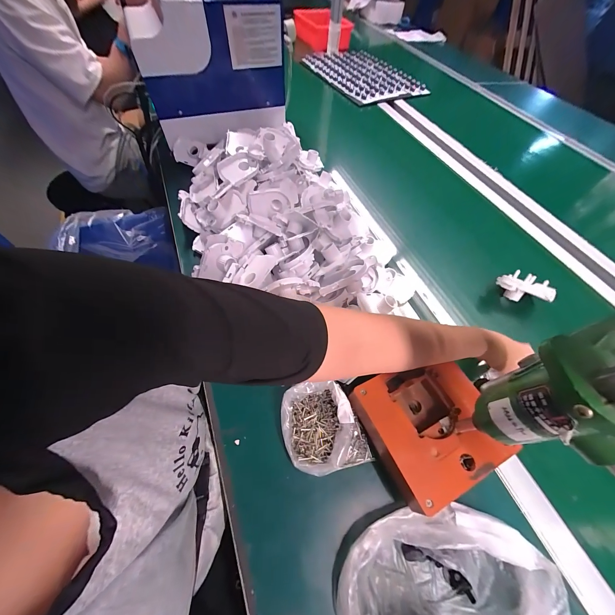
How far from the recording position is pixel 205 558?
334 mm

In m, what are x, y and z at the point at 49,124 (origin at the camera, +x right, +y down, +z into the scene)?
(-0.716, -0.509, 0.725)

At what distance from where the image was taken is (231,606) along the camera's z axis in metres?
0.443

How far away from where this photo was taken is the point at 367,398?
1.117ft

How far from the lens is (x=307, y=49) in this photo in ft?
3.909

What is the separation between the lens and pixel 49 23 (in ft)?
1.884

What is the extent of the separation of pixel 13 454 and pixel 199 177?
567mm

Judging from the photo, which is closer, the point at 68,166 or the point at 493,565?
the point at 493,565

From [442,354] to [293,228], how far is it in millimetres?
338

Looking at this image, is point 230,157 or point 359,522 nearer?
point 359,522

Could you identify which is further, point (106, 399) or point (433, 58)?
point (433, 58)

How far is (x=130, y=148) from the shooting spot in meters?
0.859

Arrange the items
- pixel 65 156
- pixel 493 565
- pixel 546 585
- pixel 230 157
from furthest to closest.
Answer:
pixel 65 156 > pixel 230 157 > pixel 493 565 > pixel 546 585

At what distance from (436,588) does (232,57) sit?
0.969 meters

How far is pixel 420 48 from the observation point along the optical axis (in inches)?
54.84

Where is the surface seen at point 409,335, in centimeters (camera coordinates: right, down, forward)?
(11.3, 3.1, 29.0)

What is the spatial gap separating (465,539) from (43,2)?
4.018ft

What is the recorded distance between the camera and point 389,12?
128.7 cm

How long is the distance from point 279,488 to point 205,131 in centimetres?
74.6

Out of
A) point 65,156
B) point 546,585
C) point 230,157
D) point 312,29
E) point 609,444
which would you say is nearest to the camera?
point 609,444

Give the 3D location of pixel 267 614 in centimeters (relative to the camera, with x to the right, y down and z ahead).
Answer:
(-4.3, 33.3, 28.3)

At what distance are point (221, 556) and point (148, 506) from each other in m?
0.360

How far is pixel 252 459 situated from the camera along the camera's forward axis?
0.356 metres
